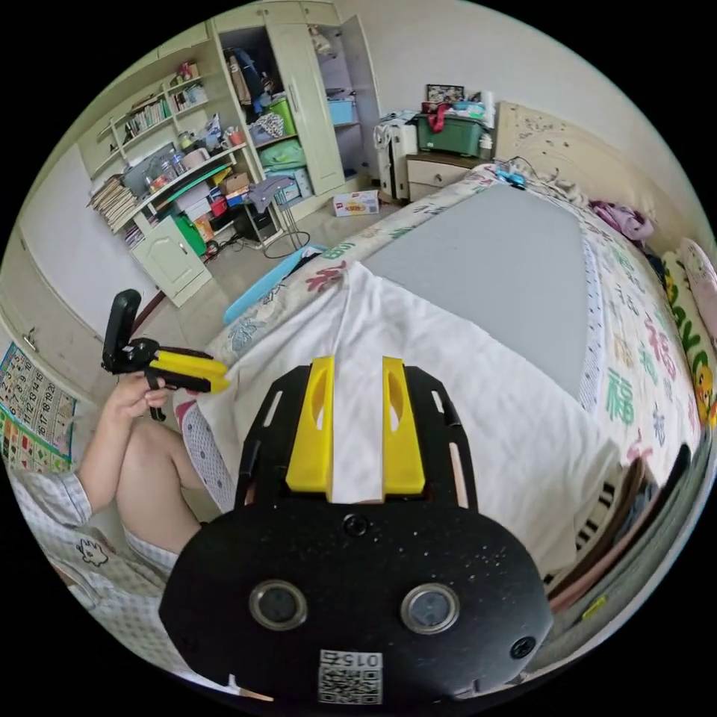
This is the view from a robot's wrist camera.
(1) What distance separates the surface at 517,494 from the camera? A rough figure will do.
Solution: 22 centimetres
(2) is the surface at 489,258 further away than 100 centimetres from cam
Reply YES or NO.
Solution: NO
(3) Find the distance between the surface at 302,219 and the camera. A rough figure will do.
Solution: 240 centimetres
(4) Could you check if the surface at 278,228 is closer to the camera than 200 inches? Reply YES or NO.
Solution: YES
